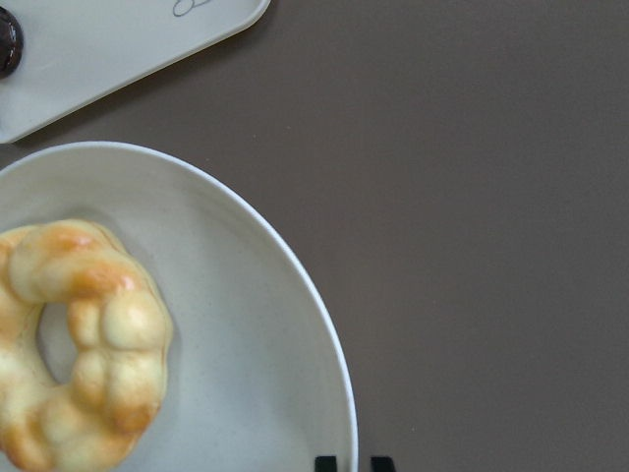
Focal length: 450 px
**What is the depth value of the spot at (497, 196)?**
The spot at (497, 196) sits about 27.5 cm away.

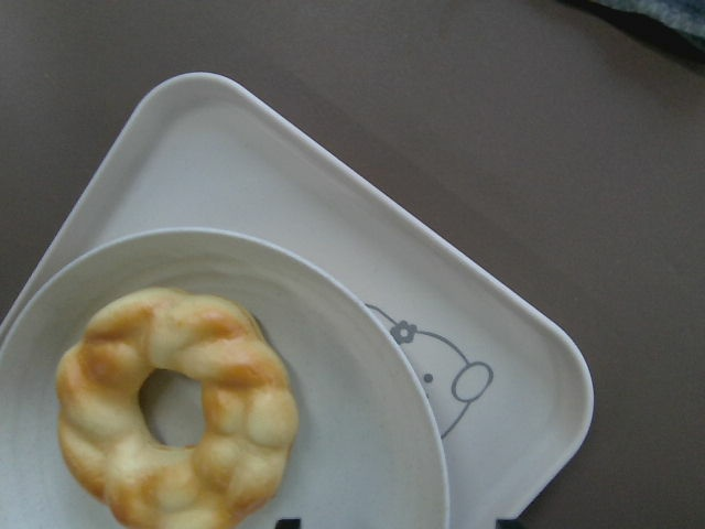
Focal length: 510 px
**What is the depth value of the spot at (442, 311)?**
The spot at (442, 311) sits about 22.5 cm away.

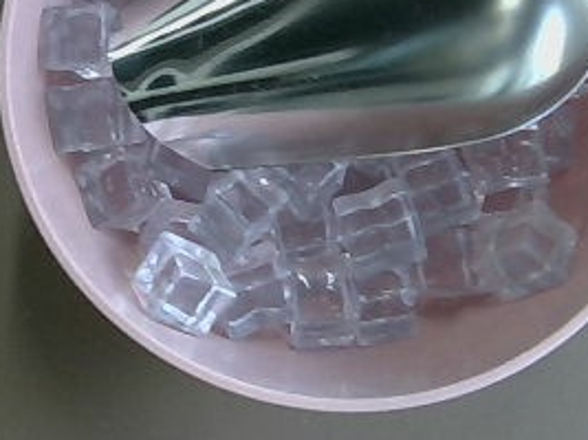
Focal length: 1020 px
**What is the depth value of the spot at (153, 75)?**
The spot at (153, 75) sits about 30.2 cm away.

